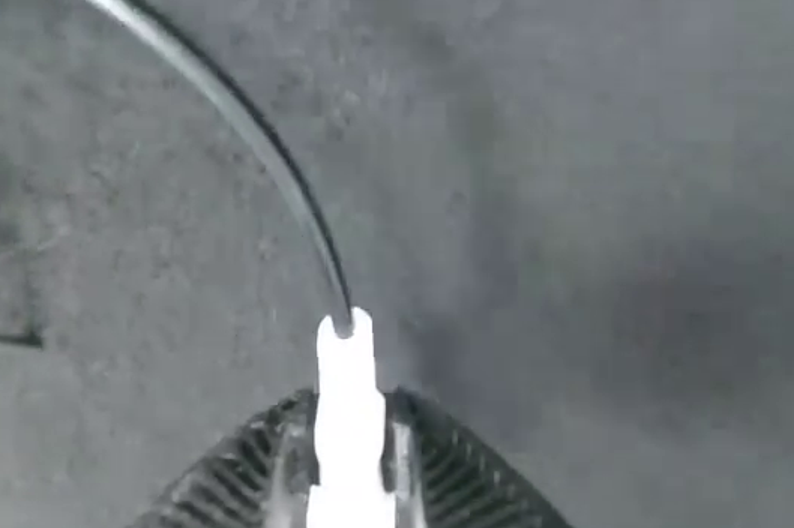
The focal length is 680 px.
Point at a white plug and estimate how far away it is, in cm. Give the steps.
Location: (350, 425)
Endpoints: (314, 438), (383, 438)
Size in pixels = 383 - 314 = 69 px
Actual size ~ 1.2 cm
Distance = focal length * actual size / size in pixels = 680 * 1.2 / 69 = 11.8 cm
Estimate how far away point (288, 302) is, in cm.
13.2
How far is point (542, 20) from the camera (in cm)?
9.1
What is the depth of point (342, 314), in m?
0.114
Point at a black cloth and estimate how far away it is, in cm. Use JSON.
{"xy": [638, 198], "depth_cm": 10.5}
